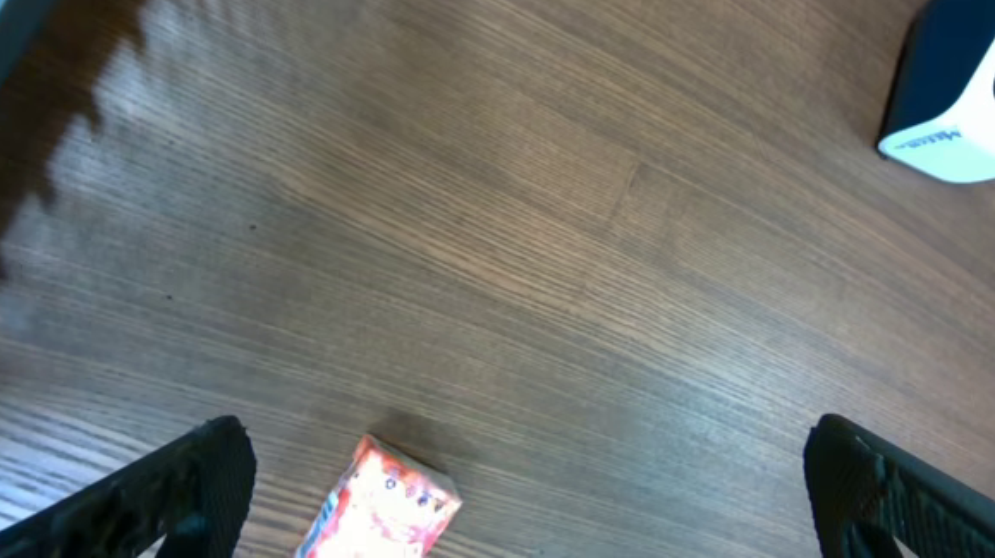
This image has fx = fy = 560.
**Question:** What's the approach-axis offset to the white barcode scanner from the fingertips in cm? Use a full sentence.
**Answer:** The along-axis distance from the fingertips to the white barcode scanner works out to 24.2 cm.

**Question:** Do I correct left or right to get aligned with the white barcode scanner? Use a full sentence.
**Answer:** To bring the tool in line with the white barcode scanner, nudge it right.

